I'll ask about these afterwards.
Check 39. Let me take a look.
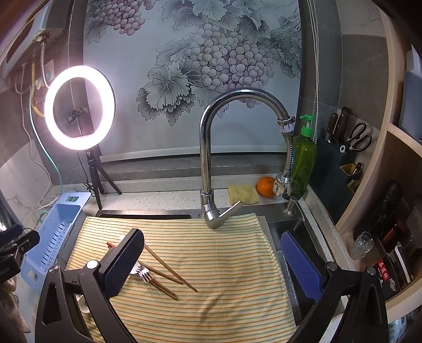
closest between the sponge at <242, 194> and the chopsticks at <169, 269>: The chopsticks.
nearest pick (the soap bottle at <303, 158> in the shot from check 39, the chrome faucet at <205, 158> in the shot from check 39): The chrome faucet.
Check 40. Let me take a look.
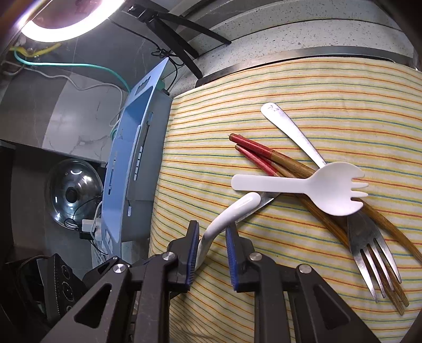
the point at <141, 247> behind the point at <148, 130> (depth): 8 centimeters.
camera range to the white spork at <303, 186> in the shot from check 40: 9 centimeters.
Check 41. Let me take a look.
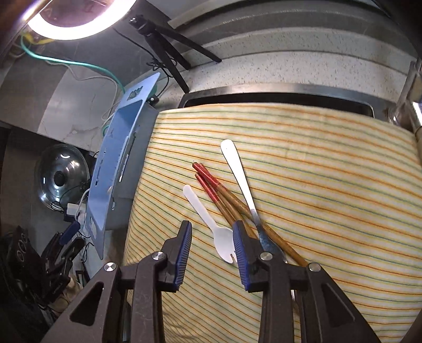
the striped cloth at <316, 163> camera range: 13 centimeters.
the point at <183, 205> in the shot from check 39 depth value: 52 centimeters.
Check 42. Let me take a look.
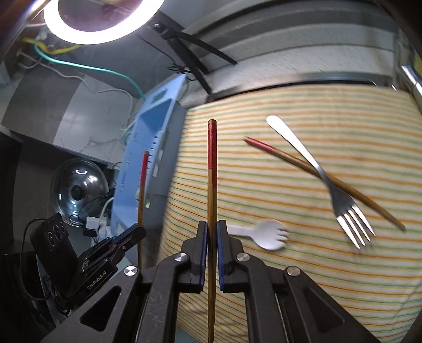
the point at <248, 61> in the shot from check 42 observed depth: 29 centimeters.
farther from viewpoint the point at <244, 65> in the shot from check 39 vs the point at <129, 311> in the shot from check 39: The point at <244, 65> in the shot from check 39.
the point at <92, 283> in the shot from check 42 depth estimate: 11 centimeters.
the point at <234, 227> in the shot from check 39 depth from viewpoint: 40 centimeters.
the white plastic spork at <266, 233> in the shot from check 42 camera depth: 16 centimeters.
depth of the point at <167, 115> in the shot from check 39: 48 centimeters.
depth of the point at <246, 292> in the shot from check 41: 13 centimeters.
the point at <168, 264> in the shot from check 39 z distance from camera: 31 centimeters.
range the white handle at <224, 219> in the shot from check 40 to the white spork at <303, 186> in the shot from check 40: 6 centimeters.
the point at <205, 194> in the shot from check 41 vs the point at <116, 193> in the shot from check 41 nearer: The point at <205, 194> in the shot from check 41.
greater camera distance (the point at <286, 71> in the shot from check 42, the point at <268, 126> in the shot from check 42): The point at <286, 71> in the shot from check 42.
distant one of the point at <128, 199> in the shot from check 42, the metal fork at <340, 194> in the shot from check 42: The point at <128, 199> in the shot from check 42.
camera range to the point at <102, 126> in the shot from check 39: 36 centimeters.
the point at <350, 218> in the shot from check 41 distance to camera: 10 centimeters.
